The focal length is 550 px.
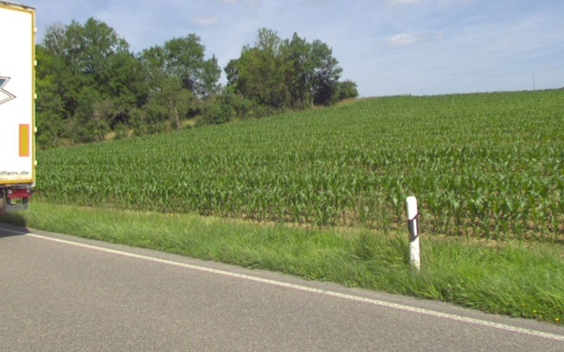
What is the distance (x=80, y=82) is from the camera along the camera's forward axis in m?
8.48

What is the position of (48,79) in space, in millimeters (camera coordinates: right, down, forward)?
(-3541, -1423, 8028)

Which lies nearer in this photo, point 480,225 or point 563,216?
point 563,216

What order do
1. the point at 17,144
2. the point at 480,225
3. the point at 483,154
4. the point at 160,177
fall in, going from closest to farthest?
the point at 17,144, the point at 480,225, the point at 483,154, the point at 160,177

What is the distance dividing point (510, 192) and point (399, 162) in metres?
7.47

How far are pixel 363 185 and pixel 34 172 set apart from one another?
821 centimetres

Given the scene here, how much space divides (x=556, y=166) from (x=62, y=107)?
12404 millimetres

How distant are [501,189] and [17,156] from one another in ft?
30.3

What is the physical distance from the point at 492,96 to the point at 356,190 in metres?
67.0

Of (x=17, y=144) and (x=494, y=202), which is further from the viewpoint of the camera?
(x=494, y=202)

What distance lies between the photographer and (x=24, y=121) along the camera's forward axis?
7.74 meters

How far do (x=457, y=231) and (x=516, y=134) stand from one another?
1658 centimetres

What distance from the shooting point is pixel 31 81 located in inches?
307

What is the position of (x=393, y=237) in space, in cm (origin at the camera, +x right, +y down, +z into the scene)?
(207, 111, 1043)

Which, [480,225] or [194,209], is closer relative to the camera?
[480,225]

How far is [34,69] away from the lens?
785 centimetres

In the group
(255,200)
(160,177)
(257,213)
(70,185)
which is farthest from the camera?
(160,177)

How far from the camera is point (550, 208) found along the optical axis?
9688 millimetres

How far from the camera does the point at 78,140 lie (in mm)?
8543

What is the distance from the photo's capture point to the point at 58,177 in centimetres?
822

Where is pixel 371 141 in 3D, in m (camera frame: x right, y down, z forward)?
(4.65, -1.79, 29.02)

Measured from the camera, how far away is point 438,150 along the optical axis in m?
22.1

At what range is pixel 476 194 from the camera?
39.9 ft
